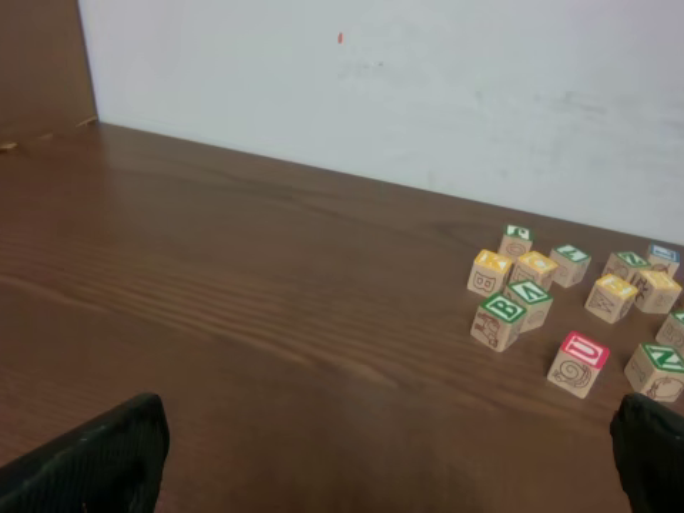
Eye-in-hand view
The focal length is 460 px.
Query: Estimate, in the real 3D scene, the distance from point <104, 238> to point <366, 354>.
Result: Estimated: 271 millimeters.
Query: How far is point <252, 205> from me, looking through this camera?
Result: Looks like 529 millimeters.
Query: Give me the range from the camera to point <10, 403>.
Result: Somewhere near 287 millimeters.
Query: From point <86, 345>, how far is point <10, 403>?
Result: About 54 millimeters apart.
